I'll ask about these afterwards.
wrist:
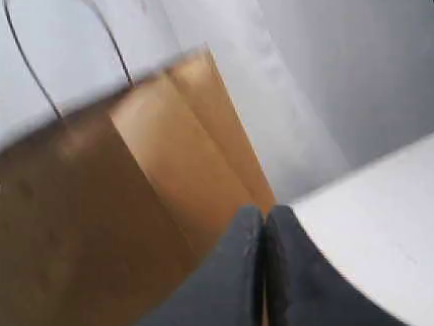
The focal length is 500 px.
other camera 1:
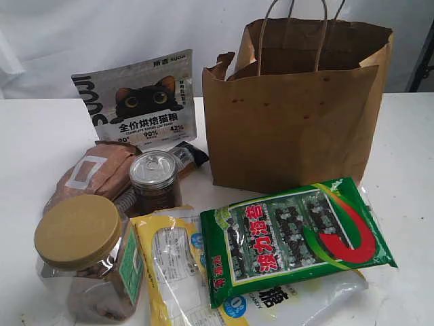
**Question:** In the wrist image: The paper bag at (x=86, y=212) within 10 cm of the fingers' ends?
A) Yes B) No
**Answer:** B) No

